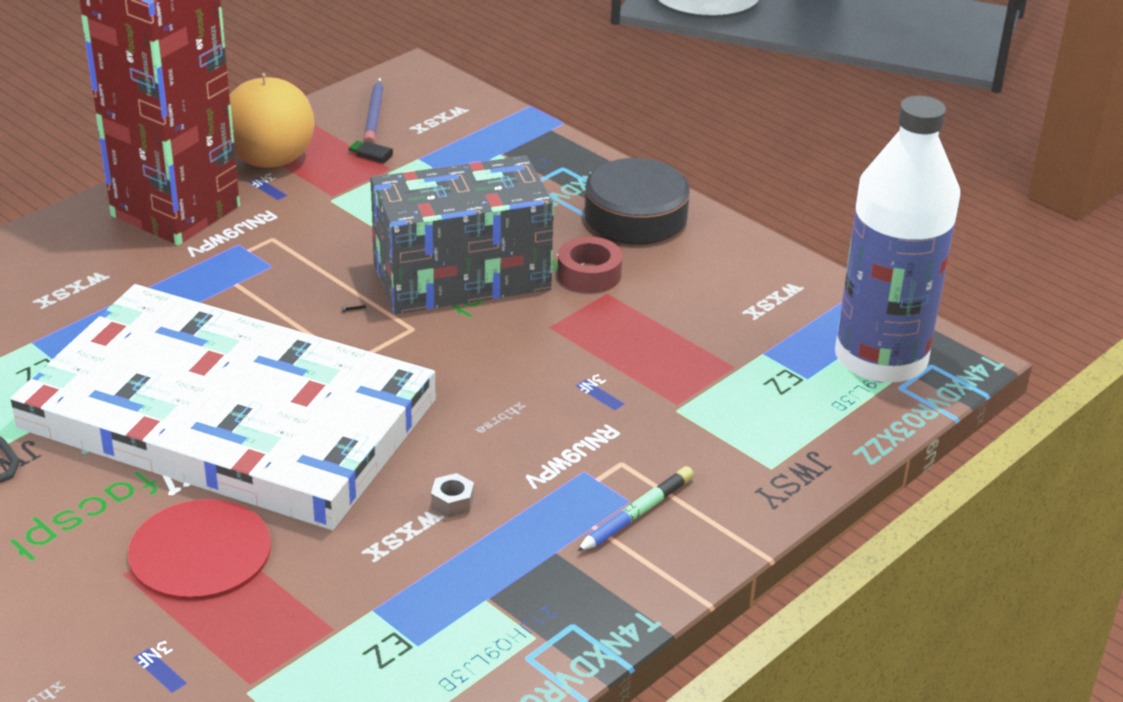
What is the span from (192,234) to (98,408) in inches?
10.05

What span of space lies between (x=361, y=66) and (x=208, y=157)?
1765mm

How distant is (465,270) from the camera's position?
136.6 centimetres

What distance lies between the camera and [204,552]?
1153 millimetres

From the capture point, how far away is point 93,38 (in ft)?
4.48

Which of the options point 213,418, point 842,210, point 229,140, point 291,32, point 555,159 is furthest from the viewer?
point 291,32

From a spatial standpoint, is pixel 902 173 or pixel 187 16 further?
pixel 187 16

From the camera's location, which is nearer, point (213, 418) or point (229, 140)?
point (213, 418)

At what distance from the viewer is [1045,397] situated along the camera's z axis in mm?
2459

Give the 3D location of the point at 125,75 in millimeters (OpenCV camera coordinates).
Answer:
(-330, -209, 1366)

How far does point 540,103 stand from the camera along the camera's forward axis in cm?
306.8

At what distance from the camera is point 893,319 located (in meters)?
1.29

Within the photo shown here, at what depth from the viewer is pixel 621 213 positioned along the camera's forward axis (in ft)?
4.71

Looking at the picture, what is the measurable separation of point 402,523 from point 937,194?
426 millimetres

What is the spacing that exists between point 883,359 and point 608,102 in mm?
1829

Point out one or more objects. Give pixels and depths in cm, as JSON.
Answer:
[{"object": "bottle", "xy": [899, 250], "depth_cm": 125.1}, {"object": "box", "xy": [228, 404], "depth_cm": 123.6}]

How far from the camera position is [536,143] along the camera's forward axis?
157.9cm

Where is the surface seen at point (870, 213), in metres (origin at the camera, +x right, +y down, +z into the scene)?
(0.214, -0.095, 1.250)
